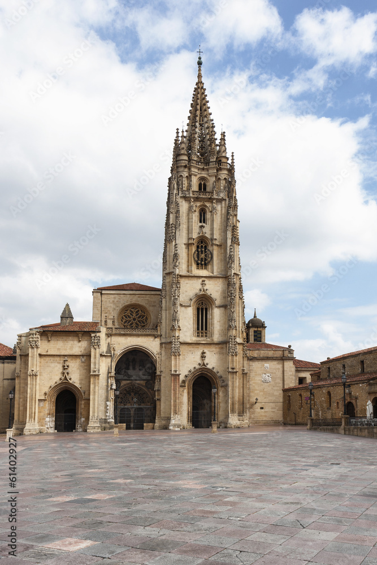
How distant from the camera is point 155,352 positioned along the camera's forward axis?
4325 centimetres

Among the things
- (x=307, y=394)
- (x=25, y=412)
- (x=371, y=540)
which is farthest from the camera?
(x=307, y=394)

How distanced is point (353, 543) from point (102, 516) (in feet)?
12.3

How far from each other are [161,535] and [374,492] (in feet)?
17.3

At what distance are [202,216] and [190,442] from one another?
87.5 feet

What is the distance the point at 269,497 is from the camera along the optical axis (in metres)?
9.30

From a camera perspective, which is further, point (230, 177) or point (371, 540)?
point (230, 177)

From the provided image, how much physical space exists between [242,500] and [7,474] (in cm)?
740

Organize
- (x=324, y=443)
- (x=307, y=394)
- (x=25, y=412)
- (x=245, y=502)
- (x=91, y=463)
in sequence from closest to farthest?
(x=245, y=502), (x=91, y=463), (x=324, y=443), (x=25, y=412), (x=307, y=394)

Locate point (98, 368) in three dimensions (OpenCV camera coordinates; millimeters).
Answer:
(-7306, 7007, 40250)

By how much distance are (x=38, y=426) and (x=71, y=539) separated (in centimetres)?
3492

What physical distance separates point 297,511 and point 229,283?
122 ft

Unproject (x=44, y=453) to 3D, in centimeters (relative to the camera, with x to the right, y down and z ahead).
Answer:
(-582, 691, 2000)

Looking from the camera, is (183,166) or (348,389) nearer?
(348,389)

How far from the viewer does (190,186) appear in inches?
1890

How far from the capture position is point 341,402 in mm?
41062

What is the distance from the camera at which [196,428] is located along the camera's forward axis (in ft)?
143

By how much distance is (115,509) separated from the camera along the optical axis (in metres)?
8.18

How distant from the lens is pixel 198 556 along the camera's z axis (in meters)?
5.75

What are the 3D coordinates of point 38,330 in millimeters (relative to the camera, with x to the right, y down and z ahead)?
(-12166, 3910, 40062)

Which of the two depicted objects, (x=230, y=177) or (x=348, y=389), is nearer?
(x=348, y=389)

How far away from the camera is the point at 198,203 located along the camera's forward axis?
156ft

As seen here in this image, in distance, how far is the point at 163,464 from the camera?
49.3ft
